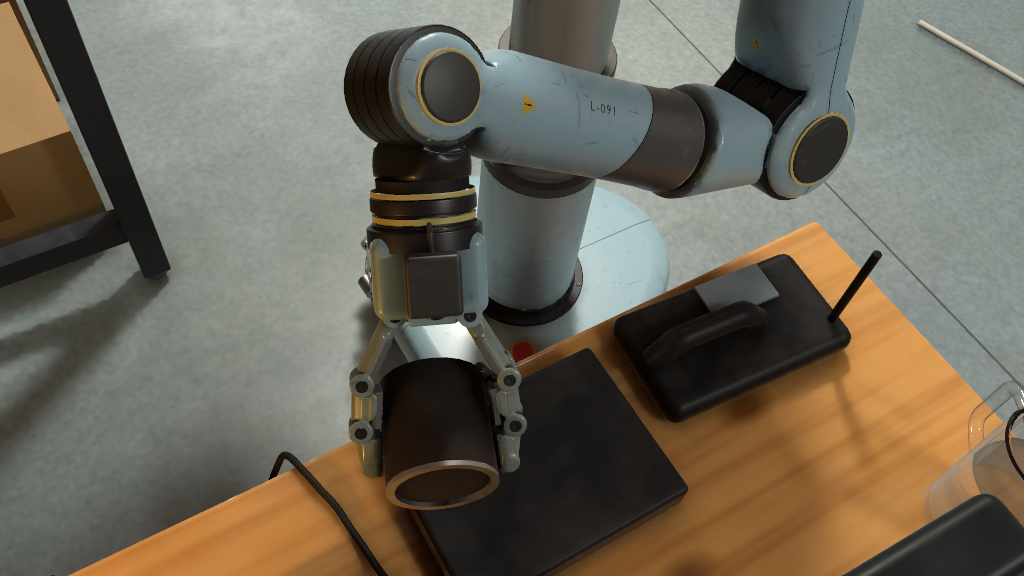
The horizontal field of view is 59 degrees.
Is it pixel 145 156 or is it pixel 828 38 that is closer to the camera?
pixel 828 38

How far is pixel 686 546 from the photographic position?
72.8 centimetres

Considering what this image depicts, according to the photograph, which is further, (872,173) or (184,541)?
(872,173)

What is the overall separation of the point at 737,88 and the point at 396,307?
12.92 inches

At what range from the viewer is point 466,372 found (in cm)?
57.4

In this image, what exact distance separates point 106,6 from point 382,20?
634 millimetres

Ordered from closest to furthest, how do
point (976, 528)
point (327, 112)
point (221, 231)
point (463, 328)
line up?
point (976, 528), point (463, 328), point (221, 231), point (327, 112)

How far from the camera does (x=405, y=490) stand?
1.838 feet

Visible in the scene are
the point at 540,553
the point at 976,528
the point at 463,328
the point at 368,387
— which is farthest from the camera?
the point at 463,328

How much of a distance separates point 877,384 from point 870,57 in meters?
1.649

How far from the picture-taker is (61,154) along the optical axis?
152.4 centimetres

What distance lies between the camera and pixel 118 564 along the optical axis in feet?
2.238

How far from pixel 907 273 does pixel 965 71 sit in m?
0.696

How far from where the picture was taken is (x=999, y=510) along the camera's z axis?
0.288 meters

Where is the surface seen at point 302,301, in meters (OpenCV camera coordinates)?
(-0.392, 0.025, 1.705)

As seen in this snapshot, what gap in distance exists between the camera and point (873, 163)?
203.5 cm

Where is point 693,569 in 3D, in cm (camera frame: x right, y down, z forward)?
(14.3, 22.2, 71.7)

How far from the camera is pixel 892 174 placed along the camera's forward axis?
6.630 feet

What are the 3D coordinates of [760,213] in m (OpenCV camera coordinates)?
(0.525, -0.157, 1.924)

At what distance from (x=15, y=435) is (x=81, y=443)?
0.110 m

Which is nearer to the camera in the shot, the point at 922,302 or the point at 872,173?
the point at 922,302

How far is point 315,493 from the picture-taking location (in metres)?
0.726

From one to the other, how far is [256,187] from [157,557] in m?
1.255
